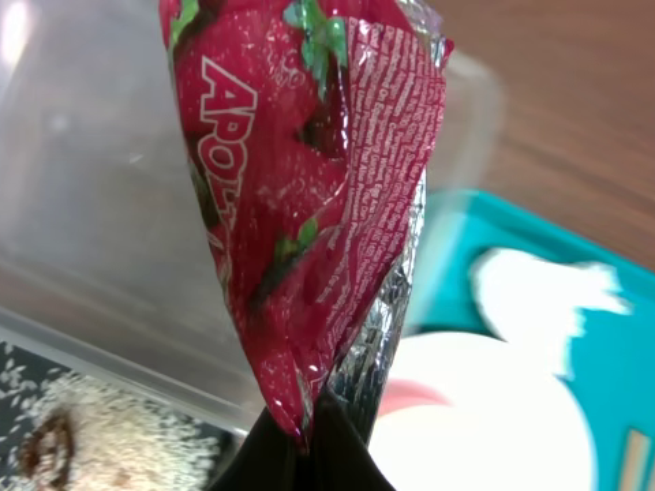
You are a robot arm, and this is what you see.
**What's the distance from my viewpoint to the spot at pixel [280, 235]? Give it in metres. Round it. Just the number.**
0.07

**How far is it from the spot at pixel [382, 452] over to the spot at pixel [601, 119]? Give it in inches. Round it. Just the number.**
11

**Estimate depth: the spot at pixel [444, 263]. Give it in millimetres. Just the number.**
298

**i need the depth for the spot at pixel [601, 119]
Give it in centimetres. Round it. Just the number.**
31

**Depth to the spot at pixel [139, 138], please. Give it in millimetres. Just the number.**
273

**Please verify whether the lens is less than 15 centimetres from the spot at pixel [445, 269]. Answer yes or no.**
no

